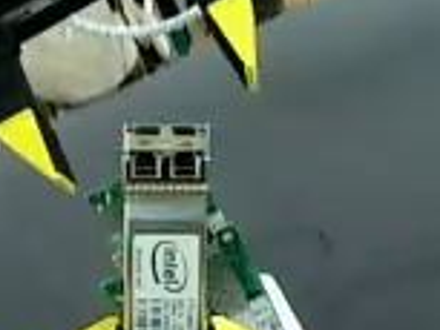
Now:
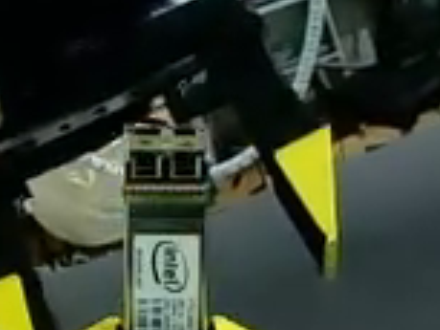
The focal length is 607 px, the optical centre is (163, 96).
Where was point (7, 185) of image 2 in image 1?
[8, 47]
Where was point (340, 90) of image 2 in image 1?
out of view
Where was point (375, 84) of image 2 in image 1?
out of view
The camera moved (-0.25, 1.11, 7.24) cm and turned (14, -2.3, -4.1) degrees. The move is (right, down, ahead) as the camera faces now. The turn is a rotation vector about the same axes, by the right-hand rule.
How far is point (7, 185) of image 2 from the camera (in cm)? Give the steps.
Same point in image 1: (8, 47)
Lens distortion: too large to triangulate
Depth ≈ 21.6 cm
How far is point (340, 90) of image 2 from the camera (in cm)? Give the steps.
Same point in image 1: out of view, so can't triangulate
Depth ≈ 194.7 cm
